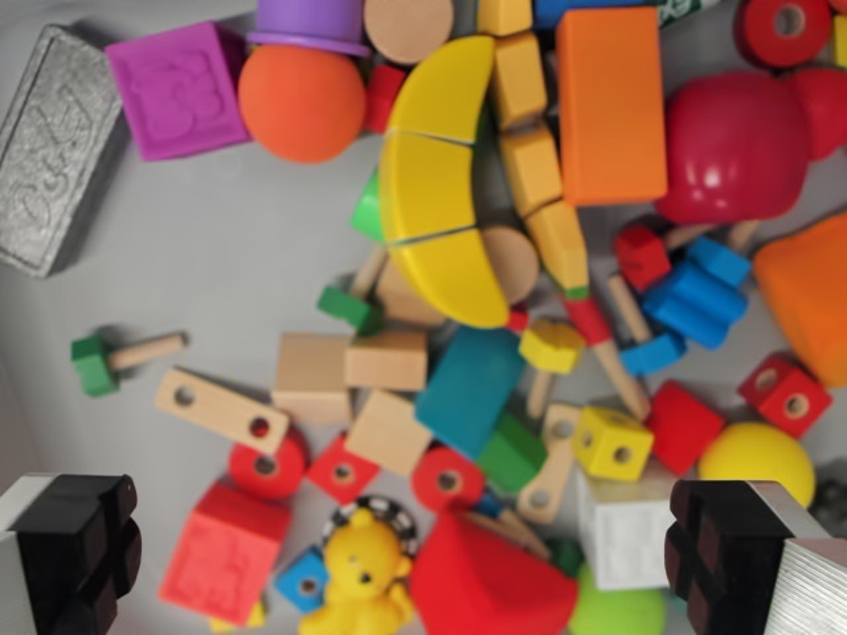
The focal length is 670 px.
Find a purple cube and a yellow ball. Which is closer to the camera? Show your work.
Purple cube: pixel (175, 76), depth ≈ 32.9 cm
Yellow ball: pixel (751, 450), depth ≈ 38.0 cm
Depths: 32.9 < 38.0
Answer: purple cube
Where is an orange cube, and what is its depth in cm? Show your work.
Position in the image: (606, 46)
Opposite edges: (561, 108), (662, 103)
Size in pixels = √((662 − 561)² + (108 − 103)²) = 101 px
Actual size ≈ 4.7 cm
Distance = focal length × actual size / size in pixels = 670 × 4.7 / 101 = 31.2 cm
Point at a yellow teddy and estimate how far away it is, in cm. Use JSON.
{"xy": [365, 601], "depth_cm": 42.2}
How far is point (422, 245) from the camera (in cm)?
31.9
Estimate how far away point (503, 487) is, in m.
0.402
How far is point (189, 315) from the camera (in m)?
0.409
